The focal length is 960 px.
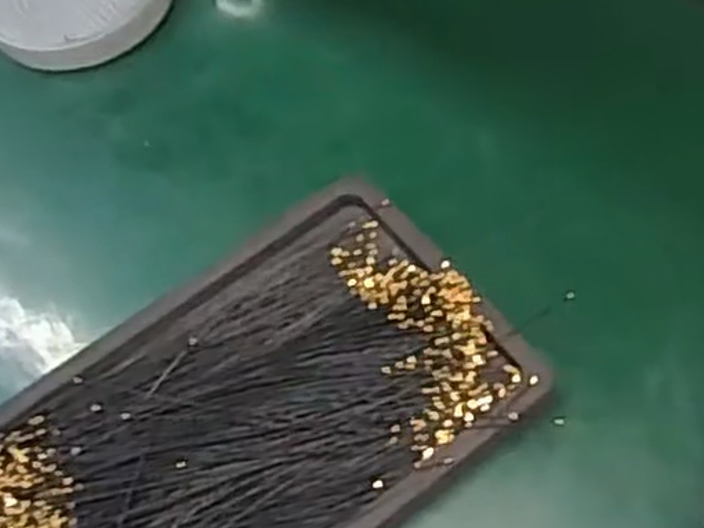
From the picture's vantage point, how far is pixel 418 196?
488 mm

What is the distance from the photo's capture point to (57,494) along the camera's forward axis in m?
0.413

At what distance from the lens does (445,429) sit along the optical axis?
414 millimetres

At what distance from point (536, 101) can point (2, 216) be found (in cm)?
28.2

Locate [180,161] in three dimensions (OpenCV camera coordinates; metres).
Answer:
(-0.090, -0.054, 0.525)

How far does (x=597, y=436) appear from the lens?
0.420m

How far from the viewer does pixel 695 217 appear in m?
0.459

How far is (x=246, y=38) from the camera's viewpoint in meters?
0.566

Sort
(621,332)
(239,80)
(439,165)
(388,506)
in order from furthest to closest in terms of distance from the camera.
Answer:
1. (239,80)
2. (439,165)
3. (621,332)
4. (388,506)

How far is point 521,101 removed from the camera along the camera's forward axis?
1.656 feet

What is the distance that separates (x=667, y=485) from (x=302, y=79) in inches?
11.51

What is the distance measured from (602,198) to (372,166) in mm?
120

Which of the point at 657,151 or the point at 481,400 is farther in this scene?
the point at 657,151

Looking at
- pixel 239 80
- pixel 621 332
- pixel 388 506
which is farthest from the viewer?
pixel 239 80

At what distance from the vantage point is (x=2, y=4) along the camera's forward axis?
580 mm

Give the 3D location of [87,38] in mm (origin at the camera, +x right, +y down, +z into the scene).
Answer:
(-146, -125, 565)

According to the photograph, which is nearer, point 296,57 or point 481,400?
point 481,400

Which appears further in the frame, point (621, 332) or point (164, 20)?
point (164, 20)

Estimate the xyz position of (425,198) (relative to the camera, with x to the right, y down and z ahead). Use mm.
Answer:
(38, -33, 487)

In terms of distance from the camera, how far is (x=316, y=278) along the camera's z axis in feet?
1.525

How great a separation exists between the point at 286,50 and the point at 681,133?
22.4cm

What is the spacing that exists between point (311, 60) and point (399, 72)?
5.3cm

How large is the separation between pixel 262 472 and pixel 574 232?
0.190 metres
